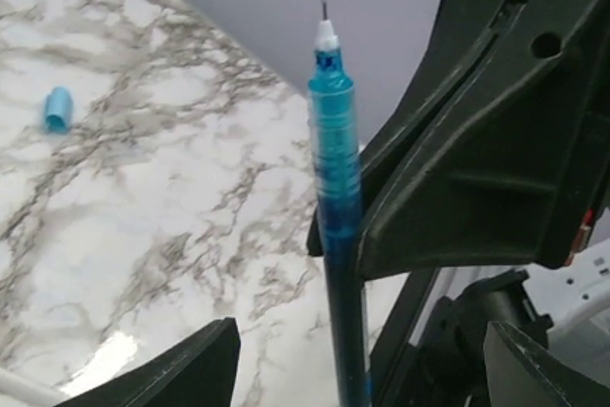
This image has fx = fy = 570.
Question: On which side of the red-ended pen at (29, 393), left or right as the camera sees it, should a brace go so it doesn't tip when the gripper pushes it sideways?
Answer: left

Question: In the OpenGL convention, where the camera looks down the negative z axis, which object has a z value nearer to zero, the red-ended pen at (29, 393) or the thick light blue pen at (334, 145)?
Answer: the thick light blue pen

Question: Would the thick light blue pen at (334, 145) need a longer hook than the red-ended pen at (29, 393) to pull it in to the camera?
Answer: no

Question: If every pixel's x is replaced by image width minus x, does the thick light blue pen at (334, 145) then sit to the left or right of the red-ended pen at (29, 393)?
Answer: left

